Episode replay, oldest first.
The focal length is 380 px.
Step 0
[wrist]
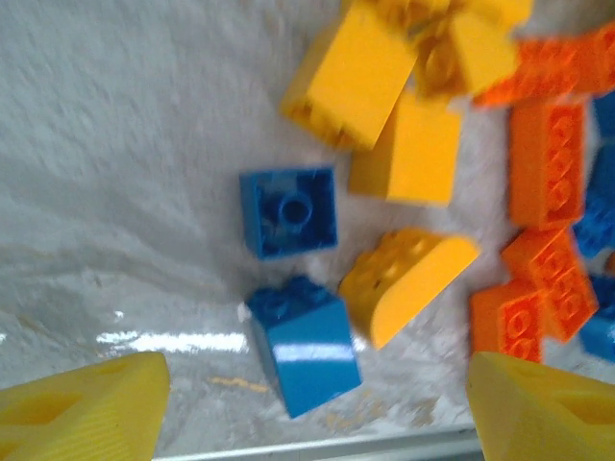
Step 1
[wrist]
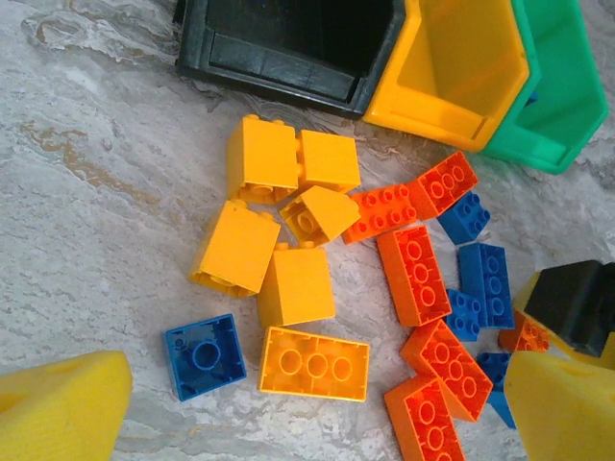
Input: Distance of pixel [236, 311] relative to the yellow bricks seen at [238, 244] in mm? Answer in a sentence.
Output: From the yellow bricks seen at [238, 244] to pixel [236, 311] it is 45 mm.
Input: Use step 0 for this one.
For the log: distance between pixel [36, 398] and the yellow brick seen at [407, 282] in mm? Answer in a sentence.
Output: The 3D distance between pixel [36, 398] and the yellow brick seen at [407, 282] comes to 124 mm.
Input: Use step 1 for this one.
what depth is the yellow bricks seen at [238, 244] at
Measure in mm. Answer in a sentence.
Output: The camera sees the yellow bricks seen at [238, 244] at a depth of 186 mm.
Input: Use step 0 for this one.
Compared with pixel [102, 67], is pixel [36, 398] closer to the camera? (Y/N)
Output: Y
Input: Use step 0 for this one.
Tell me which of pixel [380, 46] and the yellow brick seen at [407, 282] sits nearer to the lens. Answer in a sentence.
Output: Of the yellow brick seen at [407, 282] and pixel [380, 46], the one nearer the lens is pixel [380, 46].
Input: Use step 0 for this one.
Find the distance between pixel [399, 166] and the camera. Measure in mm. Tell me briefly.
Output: Looking through the camera, pixel [399, 166] is about 144 mm away.
